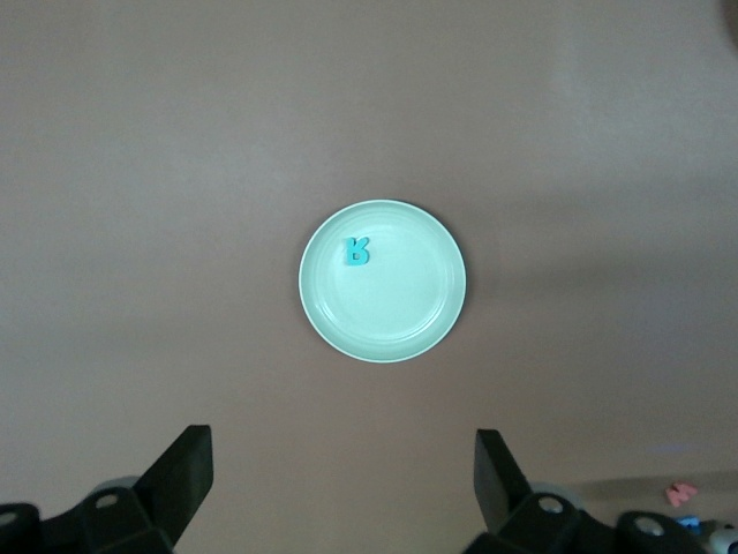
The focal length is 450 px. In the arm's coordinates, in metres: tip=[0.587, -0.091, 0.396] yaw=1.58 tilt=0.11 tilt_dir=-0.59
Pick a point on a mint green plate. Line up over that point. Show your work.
Mint green plate: pixel (383, 294)
Going straight down, the gripper lands at: (383, 275)
Error right in the picture ~ 0.000 m
Error up in the picture ~ -0.025 m
Picture right, in the arm's axes = (cos(yaw), sin(yaw)) = (cos(1.58), sin(1.58)) = (-0.009, 1.000)
Picture up, in the arm's axes = (-sin(yaw), cos(yaw)) = (-1.000, -0.009)
Move = error right * picture right + error up * picture up = 0.000 * (-0.009, 1.000) + (-0.025) * (-1.000, -0.009) = (0.025, 0.000) m
New position = tip + move = (0.587, -0.091) + (0.025, 0.000) = (0.612, -0.091) m
Length of the move = sqrt(0.025**2 + 0.000**2) = 0.025 m
Lined up before the move (within 0.02 m)? 0.025 >= 0.02, so no
